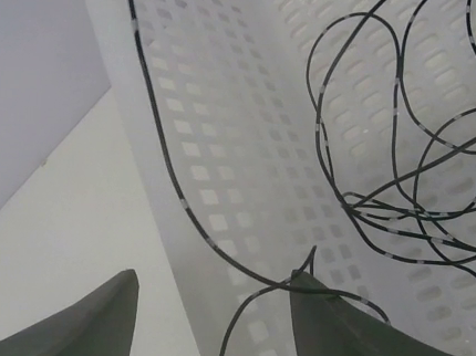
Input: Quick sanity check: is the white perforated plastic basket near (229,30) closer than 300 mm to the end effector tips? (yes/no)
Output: Yes
